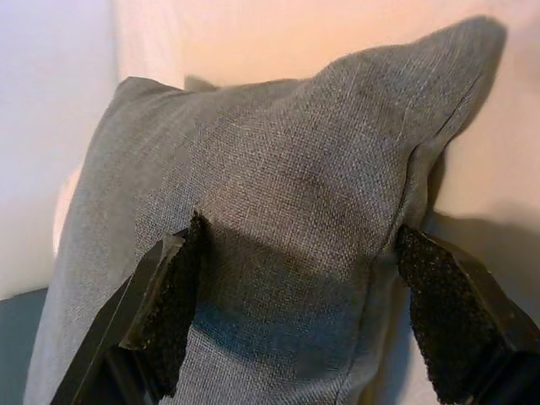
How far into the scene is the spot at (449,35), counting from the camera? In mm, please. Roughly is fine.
96 mm

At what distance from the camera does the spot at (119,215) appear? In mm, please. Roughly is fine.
144 mm

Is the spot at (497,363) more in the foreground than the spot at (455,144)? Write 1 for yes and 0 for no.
1

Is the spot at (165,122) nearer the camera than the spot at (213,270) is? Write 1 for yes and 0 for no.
0

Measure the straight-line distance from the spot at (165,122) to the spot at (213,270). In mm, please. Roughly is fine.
83 mm

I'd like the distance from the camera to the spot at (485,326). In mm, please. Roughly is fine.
70 mm

